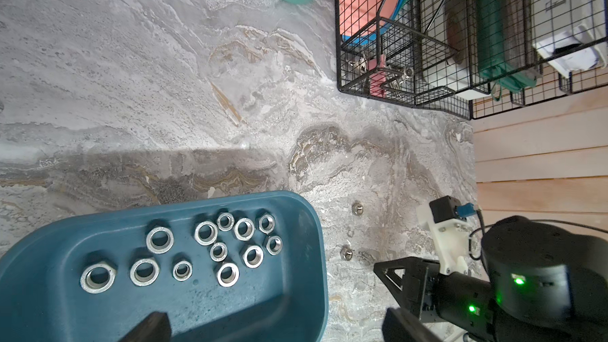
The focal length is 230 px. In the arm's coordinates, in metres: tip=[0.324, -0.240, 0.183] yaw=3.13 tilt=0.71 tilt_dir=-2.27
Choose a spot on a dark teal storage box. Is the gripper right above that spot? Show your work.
Dark teal storage box: pixel (247, 331)
Where the gripper would land: (201, 247)
Error right in the picture ≈ 0.052 m
Error up in the picture ≈ -0.092 m
Picture right, in the arm's axes = (cos(yaw), sin(yaw)) = (cos(3.13), sin(3.13)) = (-1.000, 0.012)
Picture up, in the arm's axes = (-sin(yaw), cos(yaw)) = (-0.012, -1.000)
Move = error right * picture right + error up * picture up = 0.052 * (-1.000, 0.012) + (-0.092) * (-0.012, -1.000) = (-0.051, 0.093) m
Goal = tip + move = (0.324, -0.240) + (-0.051, 0.093) = (0.273, -0.147) m
Length of the move = sqrt((-0.051)^2 + 0.093^2) = 0.106 m
Lined up (within 0.02 m)? 0.106 >= 0.02, so no
